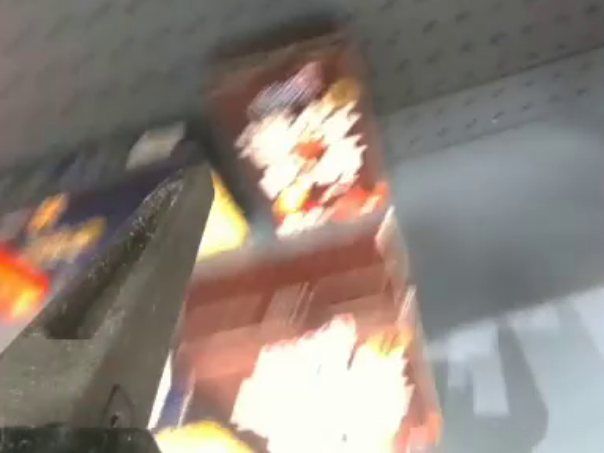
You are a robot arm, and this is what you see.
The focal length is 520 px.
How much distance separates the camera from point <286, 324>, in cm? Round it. 19 cm
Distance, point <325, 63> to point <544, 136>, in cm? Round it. 21 cm
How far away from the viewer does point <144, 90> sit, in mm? 360 mm
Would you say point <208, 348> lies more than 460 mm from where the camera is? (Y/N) N
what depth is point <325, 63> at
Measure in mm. 308 mm
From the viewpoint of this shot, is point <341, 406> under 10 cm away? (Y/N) N
